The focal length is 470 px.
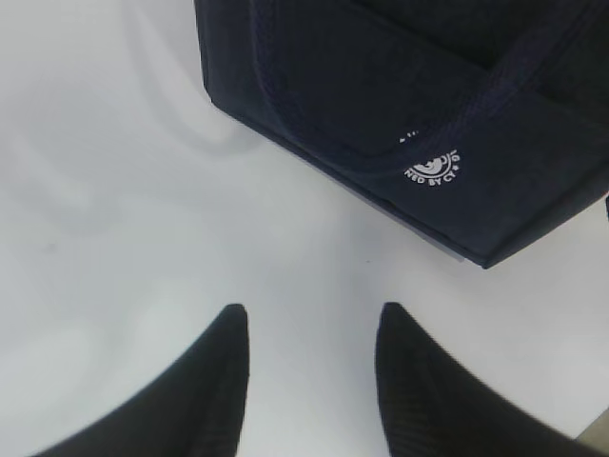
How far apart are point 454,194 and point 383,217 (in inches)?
2.99

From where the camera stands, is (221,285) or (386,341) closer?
(386,341)

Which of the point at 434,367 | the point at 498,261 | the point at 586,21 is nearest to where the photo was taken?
the point at 434,367

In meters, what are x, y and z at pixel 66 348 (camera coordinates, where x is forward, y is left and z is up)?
(0.278, 0.140, -0.080)

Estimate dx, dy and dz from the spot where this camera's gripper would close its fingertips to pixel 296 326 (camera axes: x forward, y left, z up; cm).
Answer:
(17.0, 0.8, -3.5)

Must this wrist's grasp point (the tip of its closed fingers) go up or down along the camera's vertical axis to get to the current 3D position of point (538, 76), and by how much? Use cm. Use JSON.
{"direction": "up", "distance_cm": 8.4}

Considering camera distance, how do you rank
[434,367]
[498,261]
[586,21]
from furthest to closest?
[498,261] → [586,21] → [434,367]

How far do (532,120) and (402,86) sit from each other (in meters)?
0.059

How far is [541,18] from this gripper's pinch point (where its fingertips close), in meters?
0.130

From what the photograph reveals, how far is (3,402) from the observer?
0.265 m

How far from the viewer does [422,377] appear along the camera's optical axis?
0.084 m

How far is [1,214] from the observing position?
306mm

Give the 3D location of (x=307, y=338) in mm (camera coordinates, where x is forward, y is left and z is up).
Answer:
(288, -2, -77)

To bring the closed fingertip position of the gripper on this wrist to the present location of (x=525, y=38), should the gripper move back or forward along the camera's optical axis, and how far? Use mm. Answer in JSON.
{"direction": "forward", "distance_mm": 43}

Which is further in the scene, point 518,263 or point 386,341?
point 518,263

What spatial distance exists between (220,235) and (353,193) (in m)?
0.095

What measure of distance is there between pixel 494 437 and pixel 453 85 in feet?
0.539

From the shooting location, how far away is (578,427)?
0.280 metres

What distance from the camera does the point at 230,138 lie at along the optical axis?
1.106 feet

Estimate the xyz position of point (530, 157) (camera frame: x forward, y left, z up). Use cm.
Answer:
(20.2, -9.7, 2.4)

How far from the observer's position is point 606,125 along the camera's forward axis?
0.172 meters

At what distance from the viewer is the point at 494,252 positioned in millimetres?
273

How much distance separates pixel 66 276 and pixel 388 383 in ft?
0.823

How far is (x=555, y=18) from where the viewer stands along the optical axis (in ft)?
0.499

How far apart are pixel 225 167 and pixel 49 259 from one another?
0.412 feet

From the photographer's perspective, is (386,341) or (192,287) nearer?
(386,341)

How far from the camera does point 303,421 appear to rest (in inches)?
10.65
